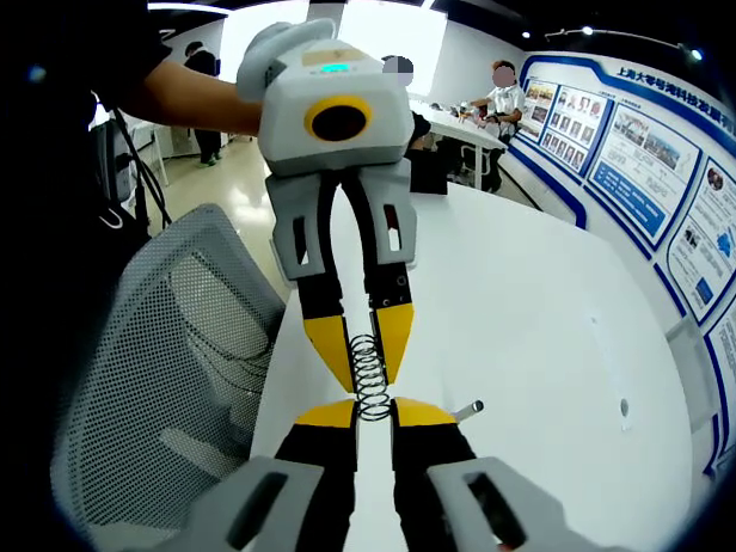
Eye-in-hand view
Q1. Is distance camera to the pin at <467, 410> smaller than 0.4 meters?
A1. yes

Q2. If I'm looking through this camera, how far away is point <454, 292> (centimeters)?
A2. 37.8 centimeters

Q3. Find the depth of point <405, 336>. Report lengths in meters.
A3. 0.135 meters

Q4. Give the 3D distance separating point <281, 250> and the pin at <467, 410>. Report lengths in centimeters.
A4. 21.2 centimeters

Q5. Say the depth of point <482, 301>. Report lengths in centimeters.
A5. 37.1 centimeters

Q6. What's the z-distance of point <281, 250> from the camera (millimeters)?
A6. 133 millimeters

